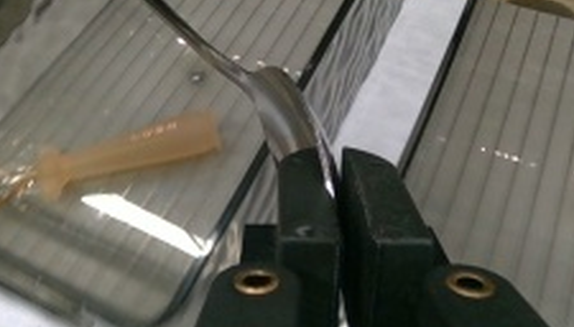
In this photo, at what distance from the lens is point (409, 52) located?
10.90 inches

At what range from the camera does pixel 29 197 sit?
0.776 ft

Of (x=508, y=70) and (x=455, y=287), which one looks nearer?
(x=455, y=287)

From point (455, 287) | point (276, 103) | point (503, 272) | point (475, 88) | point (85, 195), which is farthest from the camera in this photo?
point (475, 88)

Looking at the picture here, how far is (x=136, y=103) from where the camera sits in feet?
0.868

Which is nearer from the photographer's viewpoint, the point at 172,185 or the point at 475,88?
the point at 172,185

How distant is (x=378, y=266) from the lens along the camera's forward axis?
2.87 inches

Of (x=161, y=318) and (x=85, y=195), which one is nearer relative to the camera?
(x=161, y=318)

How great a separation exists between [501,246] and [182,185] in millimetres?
133

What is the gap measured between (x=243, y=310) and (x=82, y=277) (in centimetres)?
17.3

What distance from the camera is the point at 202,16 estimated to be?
29.7cm

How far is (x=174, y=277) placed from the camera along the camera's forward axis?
215mm

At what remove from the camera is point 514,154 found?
244mm

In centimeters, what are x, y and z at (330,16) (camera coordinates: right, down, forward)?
(2.3, -7.8, 29.3)

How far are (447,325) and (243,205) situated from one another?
88 mm

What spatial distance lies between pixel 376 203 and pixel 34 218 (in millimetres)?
192

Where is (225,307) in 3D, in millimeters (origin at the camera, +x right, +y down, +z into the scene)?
(-7, 17, 65)

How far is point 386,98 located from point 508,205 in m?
0.072

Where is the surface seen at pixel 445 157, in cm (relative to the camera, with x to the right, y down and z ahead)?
(6.9, -0.3, 24.3)

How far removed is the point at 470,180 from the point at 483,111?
1.54 inches

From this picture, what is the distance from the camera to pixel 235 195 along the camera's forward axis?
0.144 meters

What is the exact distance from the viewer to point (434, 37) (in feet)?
0.925

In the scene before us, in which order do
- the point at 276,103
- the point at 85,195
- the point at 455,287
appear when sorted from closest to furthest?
the point at 455,287 < the point at 276,103 < the point at 85,195
